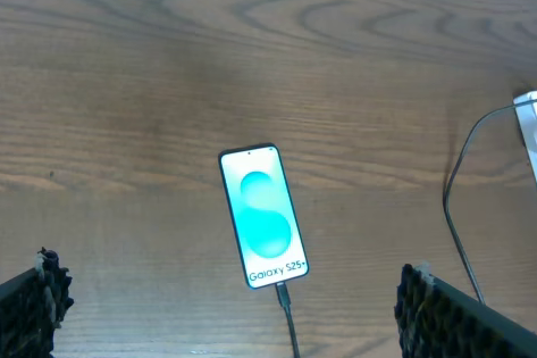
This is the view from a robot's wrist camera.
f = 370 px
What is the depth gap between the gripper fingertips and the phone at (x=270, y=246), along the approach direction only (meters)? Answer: Approximately 0.262 meters.
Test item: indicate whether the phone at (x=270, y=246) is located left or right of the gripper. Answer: Right.
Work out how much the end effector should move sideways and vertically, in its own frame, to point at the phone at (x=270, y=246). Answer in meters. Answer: 0.041 meters right, 0.199 meters down.
